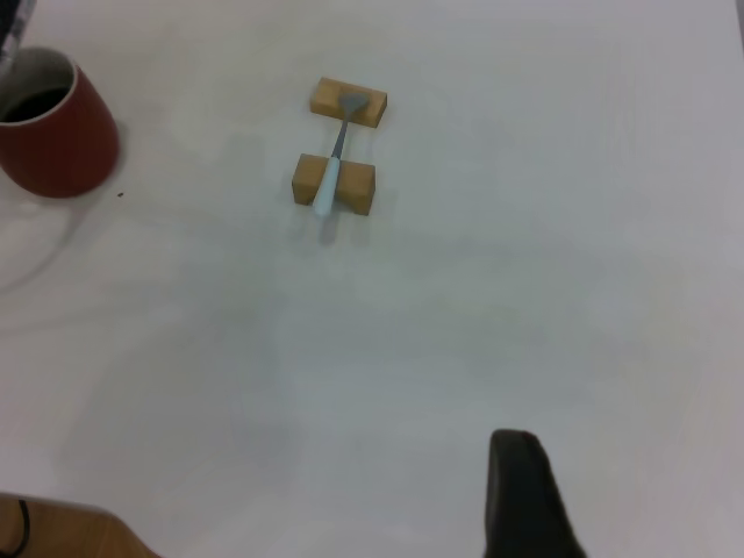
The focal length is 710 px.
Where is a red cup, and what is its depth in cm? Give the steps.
Pixel: (58, 136)
Edge pixels: (60, 52), (60, 197)
Size in the image = 197 - 52 = 145 px
Real size ≈ 11.0 cm
Depth = focal length · real size / size in the image = 710 · 11.0 / 145 = 53.9 cm
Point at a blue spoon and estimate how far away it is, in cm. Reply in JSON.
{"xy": [330, 177], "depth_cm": 52.8}
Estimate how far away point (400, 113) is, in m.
0.609
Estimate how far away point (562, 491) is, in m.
0.442
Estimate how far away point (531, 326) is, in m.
0.502
